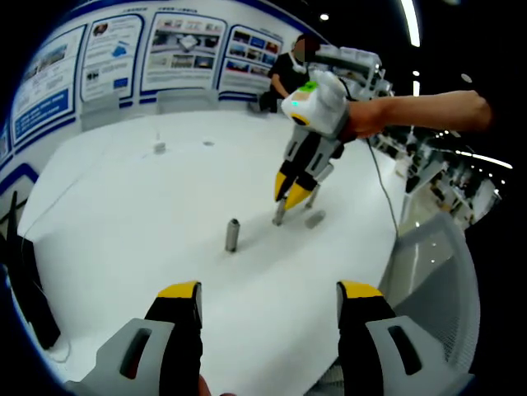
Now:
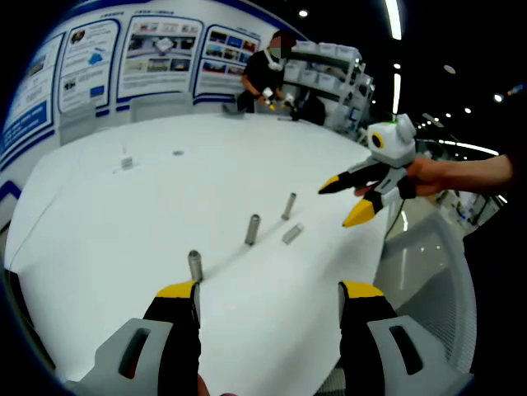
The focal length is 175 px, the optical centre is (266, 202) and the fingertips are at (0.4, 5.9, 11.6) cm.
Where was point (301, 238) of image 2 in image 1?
[322, 224]
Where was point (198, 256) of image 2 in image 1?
[238, 224]
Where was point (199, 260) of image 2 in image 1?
[237, 228]
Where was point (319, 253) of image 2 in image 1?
[338, 239]
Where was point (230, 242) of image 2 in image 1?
[258, 221]
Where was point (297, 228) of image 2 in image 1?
[319, 215]
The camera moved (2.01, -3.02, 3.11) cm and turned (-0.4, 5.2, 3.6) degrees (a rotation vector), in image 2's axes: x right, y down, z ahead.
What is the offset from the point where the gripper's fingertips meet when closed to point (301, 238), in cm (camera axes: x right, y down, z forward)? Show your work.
Same point in image 1: (322, 224)
Lens distortion: small
Without the rotation = (322, 224) rotated by (0.4, -5.2, -3.6) degrees = (306, 219)
Shift in y = 219 - 238 = -19 px
Pixels from centre = 219 - 202 = 17 px
Depth = (focal length × move down - pixels from centre × move ahead) / shift = (175 × (-3.02) - 17 × 3.11) / (-19) = (-528.5 - 52.87) / (-19) = -581.37 / (-19) = 30.6 cm
Right of the camera ≈ 6.3 cm
Down from the camera ≈ 6.5 cm
Offset = (right, down, depth) - fingertips = (6.3, 6.5, 30.6) - (0.4, 5.9, 11.6) = (5.9, 0.6, 19.0) cm
Between the fingers? no
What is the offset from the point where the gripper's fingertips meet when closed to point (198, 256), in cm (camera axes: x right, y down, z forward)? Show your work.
Same point in image 1: (238, 224)
Lens distortion: too large to triangulate
Depth ≈ 17.4 cm
Right of the camera ≈ -7.3 cm
Down from the camera ≈ 5.9 cm
Offset = (right, down, depth) - fingertips = (-7.3, 5.9, 17.4) - (0.4, 5.9, 11.6) = (-7.7, 0.0, 5.8) cm
Between the fingers? no
